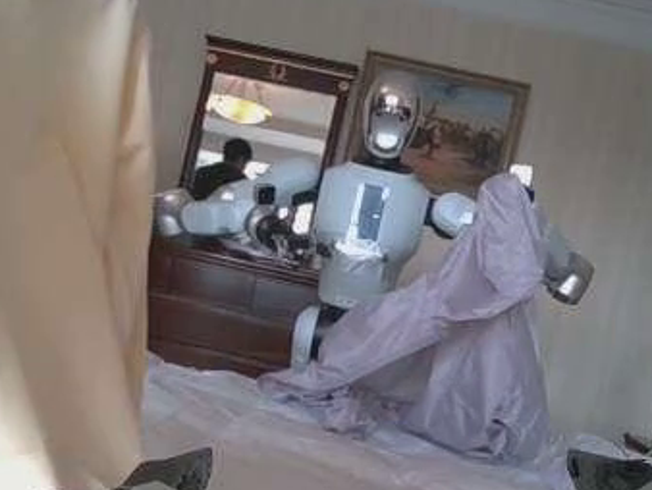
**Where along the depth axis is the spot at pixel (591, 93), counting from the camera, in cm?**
Around 366.2 centimetres

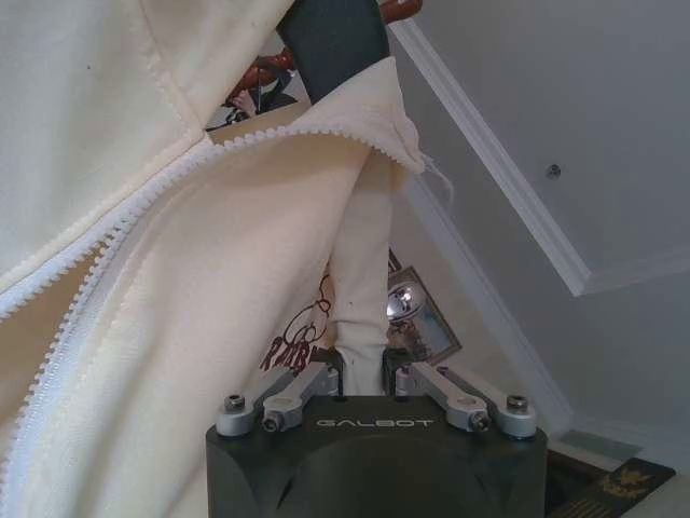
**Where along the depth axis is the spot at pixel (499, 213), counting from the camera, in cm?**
Around 299.9 centimetres

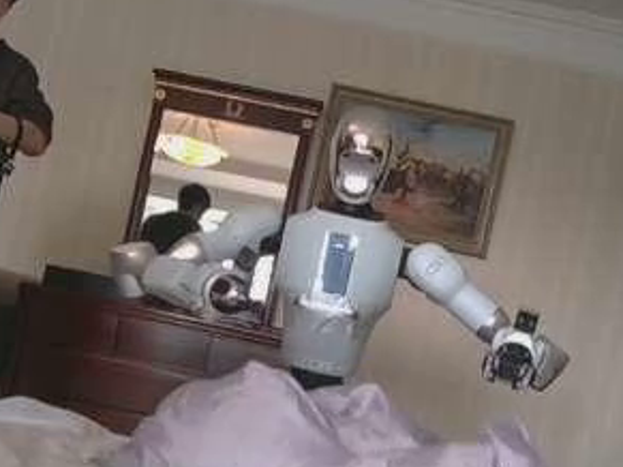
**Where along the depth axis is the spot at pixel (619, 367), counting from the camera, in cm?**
Around 357.9 centimetres

